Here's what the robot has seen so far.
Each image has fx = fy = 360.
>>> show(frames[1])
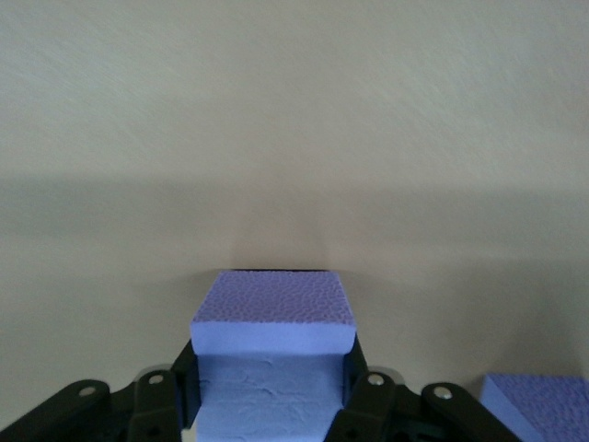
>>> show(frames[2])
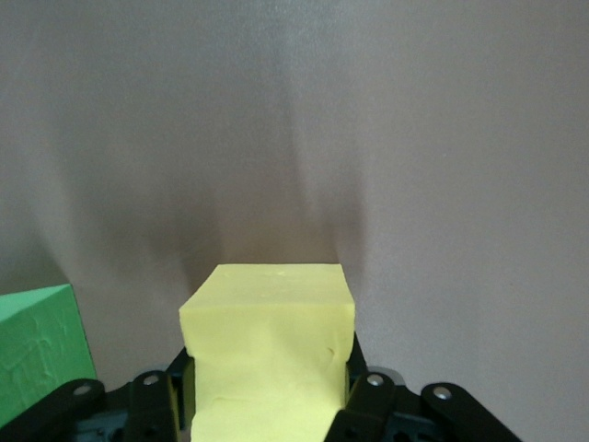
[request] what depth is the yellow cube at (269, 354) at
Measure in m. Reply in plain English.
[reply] It's roughly 0.124 meters from the lens.
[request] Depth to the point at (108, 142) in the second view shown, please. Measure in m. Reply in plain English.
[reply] Around 0.167 meters.
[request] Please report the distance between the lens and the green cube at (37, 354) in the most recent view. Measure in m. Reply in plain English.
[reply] The green cube at (37, 354) in the most recent view sits about 0.147 meters away.
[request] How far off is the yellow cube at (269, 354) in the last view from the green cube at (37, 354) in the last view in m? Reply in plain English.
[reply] I get 0.101 meters.
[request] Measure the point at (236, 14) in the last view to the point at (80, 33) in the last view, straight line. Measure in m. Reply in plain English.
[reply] I get 0.071 meters.
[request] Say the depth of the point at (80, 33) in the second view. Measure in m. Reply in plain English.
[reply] 0.160 meters.
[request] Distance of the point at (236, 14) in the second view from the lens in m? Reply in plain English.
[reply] The point at (236, 14) in the second view sits about 0.160 meters away.
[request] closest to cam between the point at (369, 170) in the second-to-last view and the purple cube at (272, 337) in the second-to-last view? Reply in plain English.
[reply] Should be the purple cube at (272, 337) in the second-to-last view.
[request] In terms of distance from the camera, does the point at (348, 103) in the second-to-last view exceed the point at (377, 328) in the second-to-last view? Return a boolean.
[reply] False
